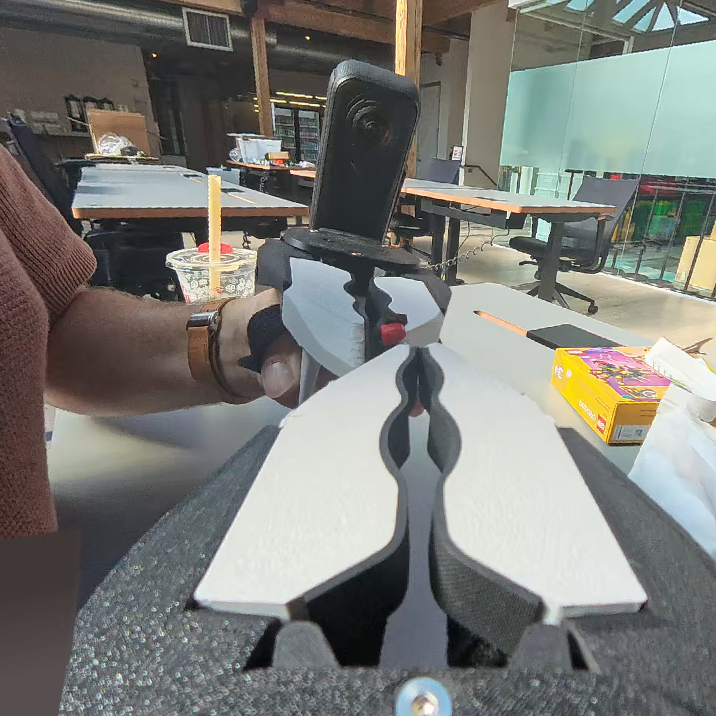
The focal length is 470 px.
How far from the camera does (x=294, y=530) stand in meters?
0.073

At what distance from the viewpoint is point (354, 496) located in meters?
0.079

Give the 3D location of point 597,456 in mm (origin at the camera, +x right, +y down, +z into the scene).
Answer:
(46, 19, 82)

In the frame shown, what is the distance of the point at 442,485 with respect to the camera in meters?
0.087

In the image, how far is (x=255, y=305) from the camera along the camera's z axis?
310 mm

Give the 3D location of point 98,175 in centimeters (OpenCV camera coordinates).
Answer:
(-142.7, -101.2, 296.0)

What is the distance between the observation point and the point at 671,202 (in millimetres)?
3728

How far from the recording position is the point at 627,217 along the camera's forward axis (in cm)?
411.7

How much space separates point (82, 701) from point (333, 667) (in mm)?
28

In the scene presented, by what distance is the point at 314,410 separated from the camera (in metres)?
0.101

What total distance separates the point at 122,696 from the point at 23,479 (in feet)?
0.761

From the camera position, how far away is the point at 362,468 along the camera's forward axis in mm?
84

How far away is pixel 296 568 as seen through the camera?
0.221ft

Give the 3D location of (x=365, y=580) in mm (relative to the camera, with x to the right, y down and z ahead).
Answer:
(2, 33, 66)

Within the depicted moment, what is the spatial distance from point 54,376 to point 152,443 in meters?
0.112
